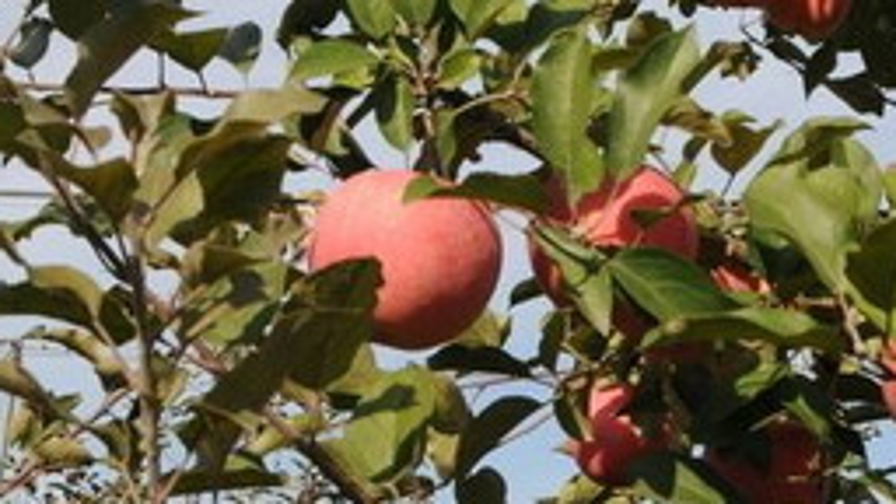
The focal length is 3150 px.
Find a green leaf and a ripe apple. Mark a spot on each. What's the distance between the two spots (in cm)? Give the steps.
Green leaf: at (568, 113), depth ≈ 136.7 cm
Ripe apple: at (411, 257), depth ≈ 134.8 cm
Difference across the image ≈ 9.0 cm
Depth difference = 136.7 - 134.8 = 1.9 cm
Straight-line distance = √(difference across the image² + depth difference²) = √(9.0² + 1.9²) = 9.2 cm
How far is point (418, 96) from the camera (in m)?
1.433
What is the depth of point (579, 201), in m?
1.387
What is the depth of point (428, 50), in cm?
142.9
